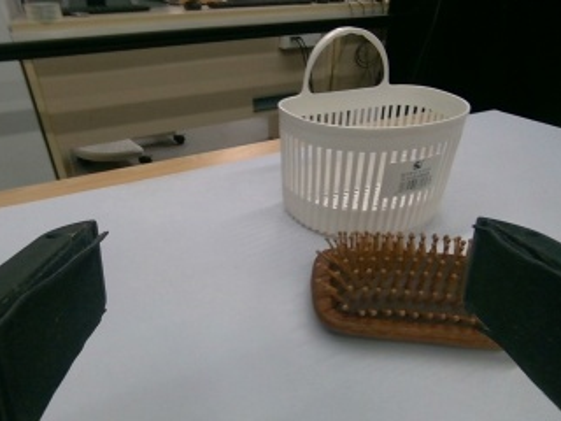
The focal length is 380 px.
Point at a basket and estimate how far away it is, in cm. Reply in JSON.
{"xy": [372, 162], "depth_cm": 28.2}
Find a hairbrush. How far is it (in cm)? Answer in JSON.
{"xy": [388, 285], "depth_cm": 24.4}
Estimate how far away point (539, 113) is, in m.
1.273
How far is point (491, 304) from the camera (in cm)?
8.3
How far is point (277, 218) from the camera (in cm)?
36.3
